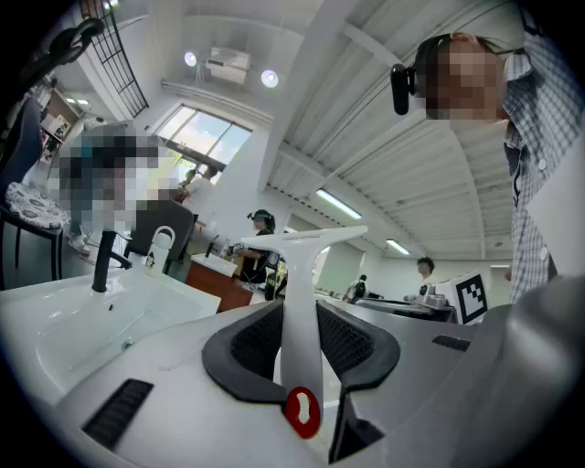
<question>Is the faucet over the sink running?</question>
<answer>No, no water is coming out of the black faucet.</answer>
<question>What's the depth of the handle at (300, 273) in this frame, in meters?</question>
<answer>0.11</answer>
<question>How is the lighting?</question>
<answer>Bright, from windows and ceiling lights</answer>
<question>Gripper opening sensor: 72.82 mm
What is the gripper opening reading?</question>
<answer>72.82 mm</answer>
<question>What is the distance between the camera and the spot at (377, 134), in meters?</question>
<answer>1.46</answer>
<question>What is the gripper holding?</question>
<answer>It is holding a white T-shaped tool with a red oval near its bottom end.</answer>
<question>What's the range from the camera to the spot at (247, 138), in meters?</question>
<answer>3.86</answer>
